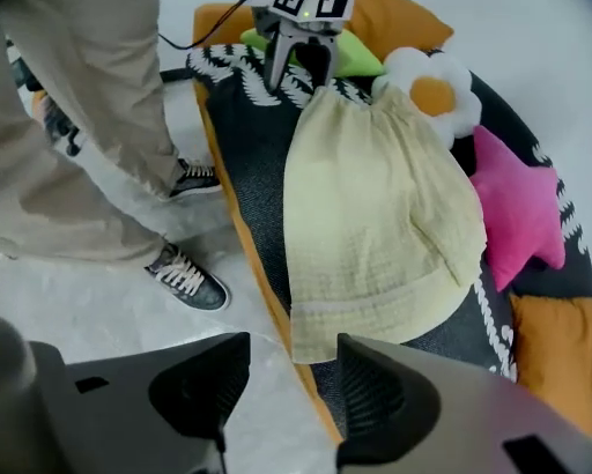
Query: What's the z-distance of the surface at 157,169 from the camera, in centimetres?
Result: roughly 38.9 cm
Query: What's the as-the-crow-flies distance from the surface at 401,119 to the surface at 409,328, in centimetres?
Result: roughly 43.1 cm
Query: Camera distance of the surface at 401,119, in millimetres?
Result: roughly 331 mm
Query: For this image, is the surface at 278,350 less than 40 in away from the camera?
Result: yes
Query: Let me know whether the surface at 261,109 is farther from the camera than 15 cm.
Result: yes
